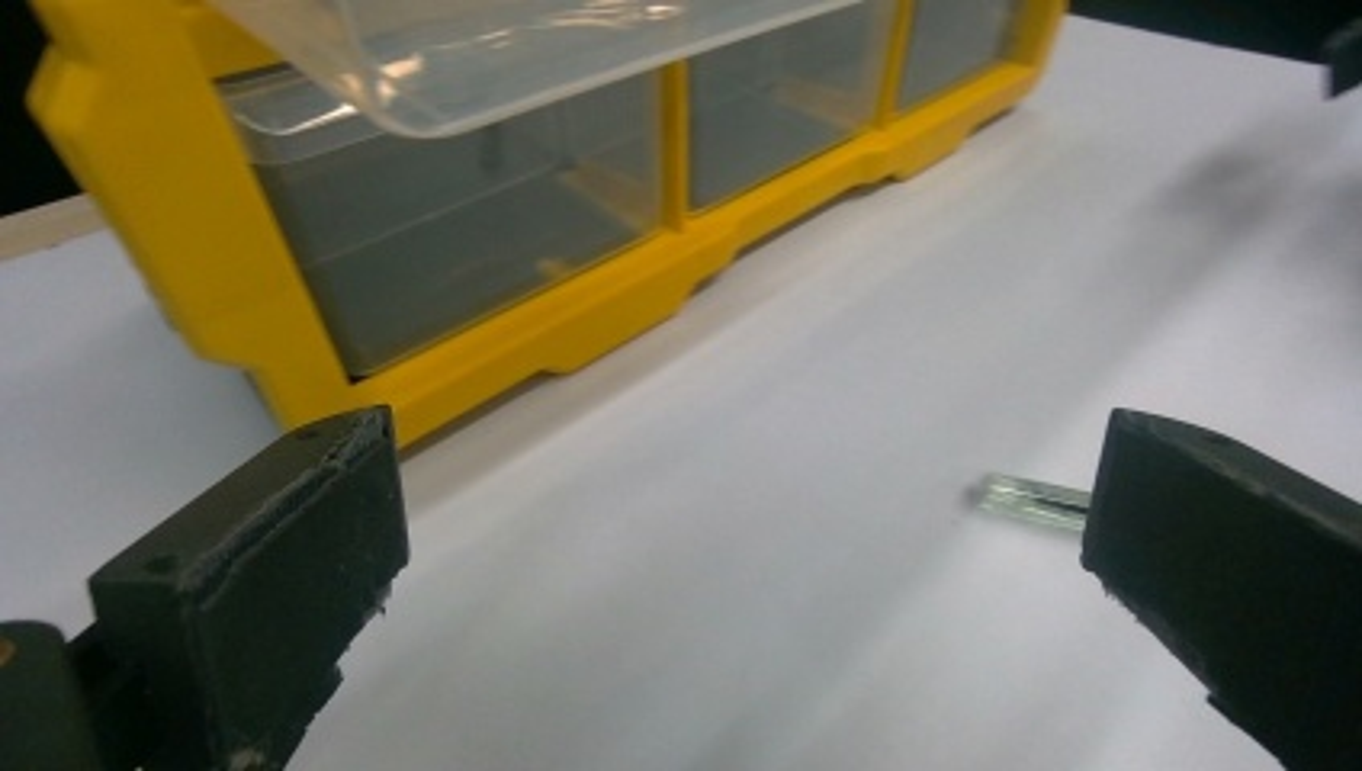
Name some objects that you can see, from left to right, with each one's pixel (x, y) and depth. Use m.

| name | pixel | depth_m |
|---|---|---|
| yellow drawer organizer | [338, 248] | 0.160 |
| clear plastic drawer | [399, 245] | 0.172 |
| clear plastic drawer | [766, 104] | 0.245 |
| clear glass strip | [1010, 496] | 0.188 |

